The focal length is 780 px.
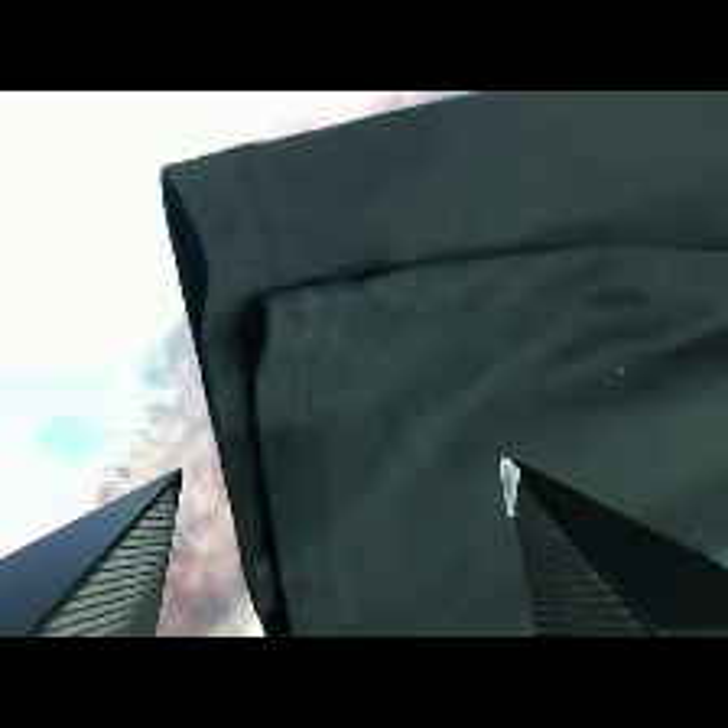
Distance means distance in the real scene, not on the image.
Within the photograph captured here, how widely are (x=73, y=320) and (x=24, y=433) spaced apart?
33mm

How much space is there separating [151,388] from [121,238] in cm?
4.0

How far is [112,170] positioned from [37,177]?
1.7 centimetres

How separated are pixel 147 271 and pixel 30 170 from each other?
0.113ft

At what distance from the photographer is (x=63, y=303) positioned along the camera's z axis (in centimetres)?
18.9

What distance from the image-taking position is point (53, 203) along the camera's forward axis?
180 mm

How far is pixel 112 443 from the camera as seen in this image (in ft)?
0.67

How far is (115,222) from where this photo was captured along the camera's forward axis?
18.5 cm

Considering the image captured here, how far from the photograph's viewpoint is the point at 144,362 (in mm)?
200

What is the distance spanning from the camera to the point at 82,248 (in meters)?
0.18

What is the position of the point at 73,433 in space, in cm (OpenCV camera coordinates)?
(-6.9, 1.5, 20.1)

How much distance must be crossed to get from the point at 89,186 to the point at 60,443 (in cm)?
6.6

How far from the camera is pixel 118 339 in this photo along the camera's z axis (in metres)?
0.20

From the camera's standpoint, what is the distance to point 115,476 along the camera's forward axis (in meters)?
0.21

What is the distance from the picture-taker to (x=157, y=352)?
20.0cm

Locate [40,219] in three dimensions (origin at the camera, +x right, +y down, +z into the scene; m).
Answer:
(-0.069, -0.036, 0.180)

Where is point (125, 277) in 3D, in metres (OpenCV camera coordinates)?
(-0.052, -0.024, 0.191)
